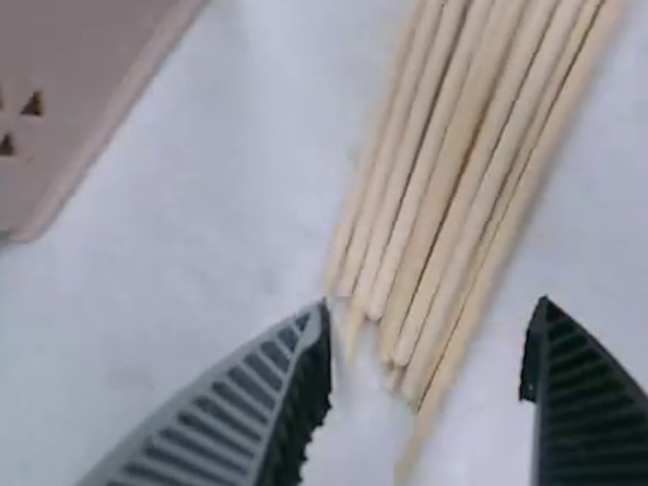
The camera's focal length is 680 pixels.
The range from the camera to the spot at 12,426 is 9.9 in.
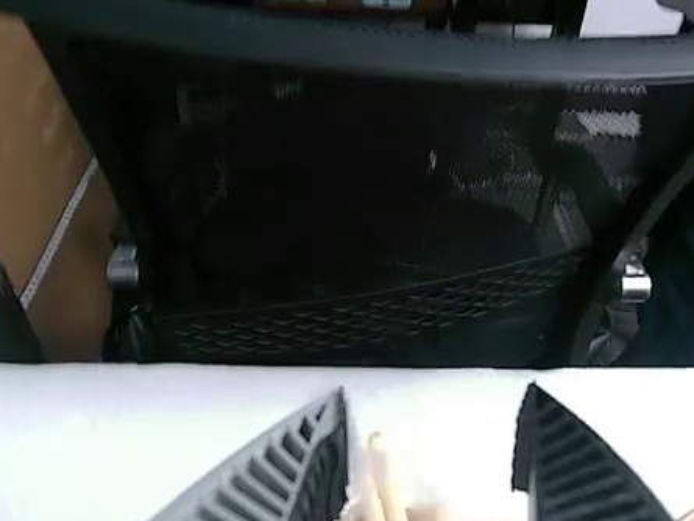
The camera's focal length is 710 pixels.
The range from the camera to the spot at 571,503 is 3.7 in.
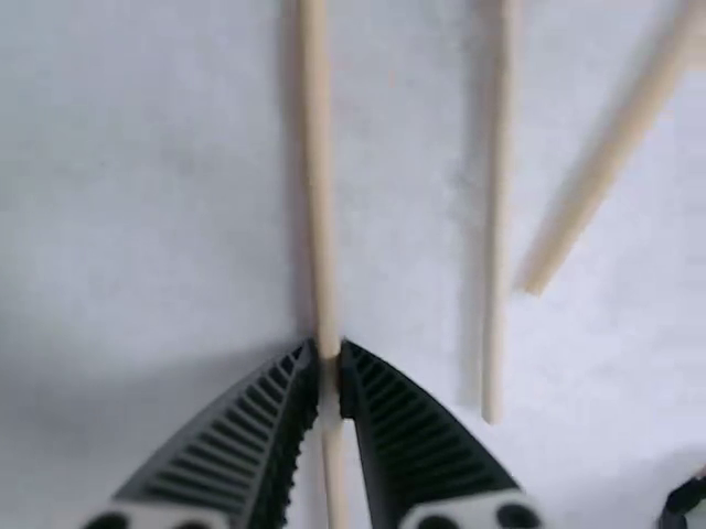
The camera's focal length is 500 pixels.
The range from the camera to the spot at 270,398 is 4.2 in.
